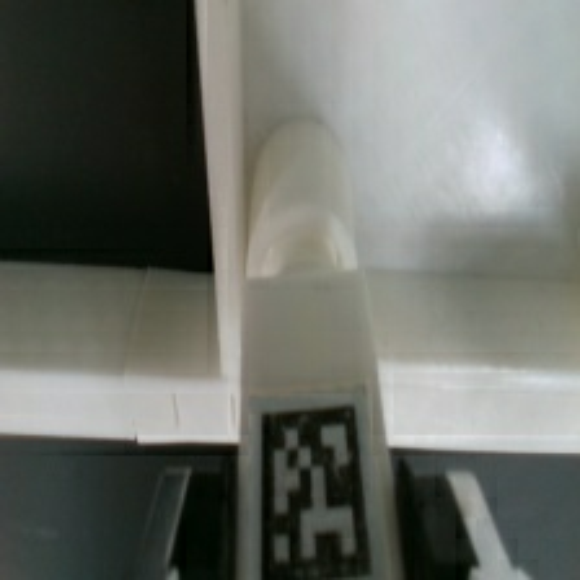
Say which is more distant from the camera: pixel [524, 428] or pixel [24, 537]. Pixel [24, 537].
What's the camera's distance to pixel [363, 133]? Roughly 13.2 centimetres.
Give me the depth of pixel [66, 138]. Roughly 13.5 centimetres.
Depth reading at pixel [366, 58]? Roughly 12.2 centimetres.
